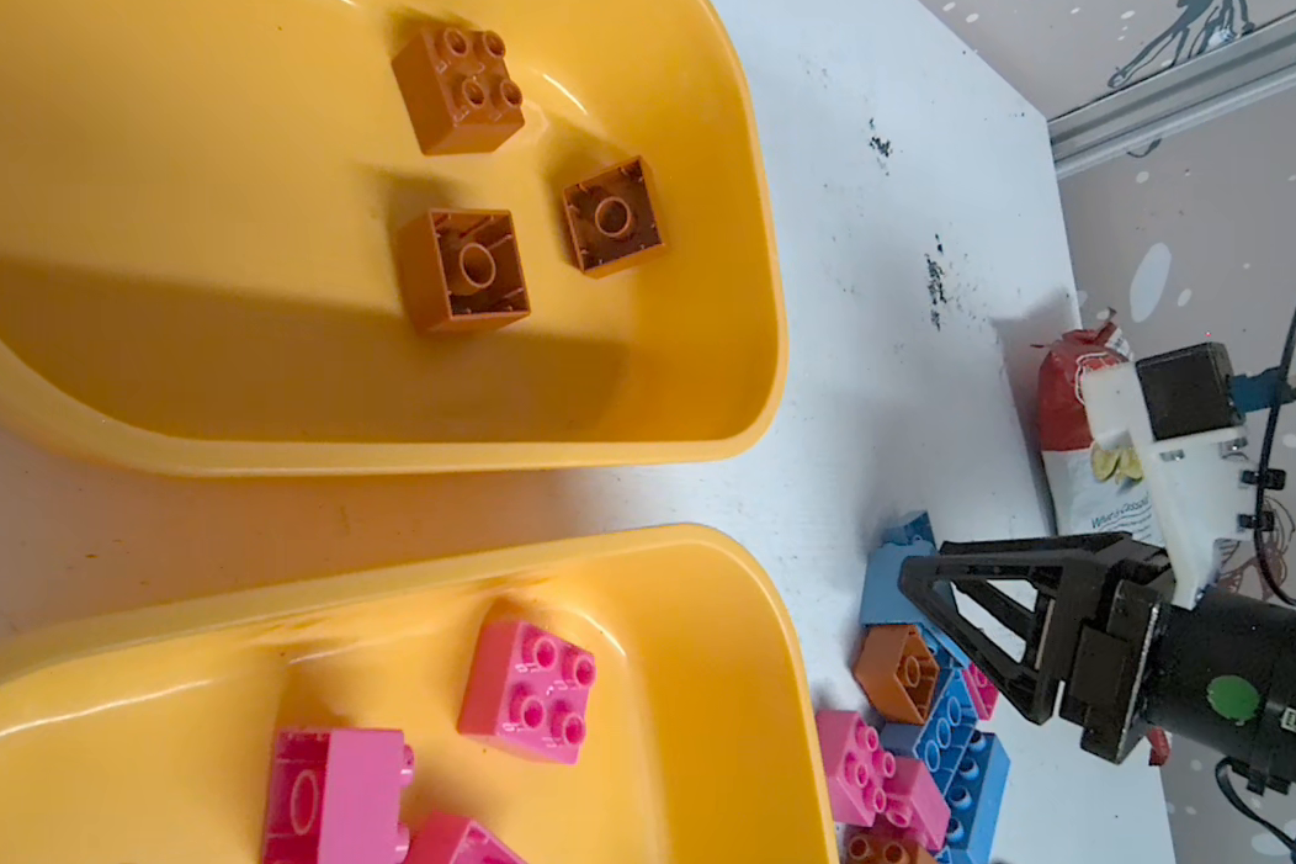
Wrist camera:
The breadth of the studded pink cube located at (x=531, y=673) is about 0.036m.
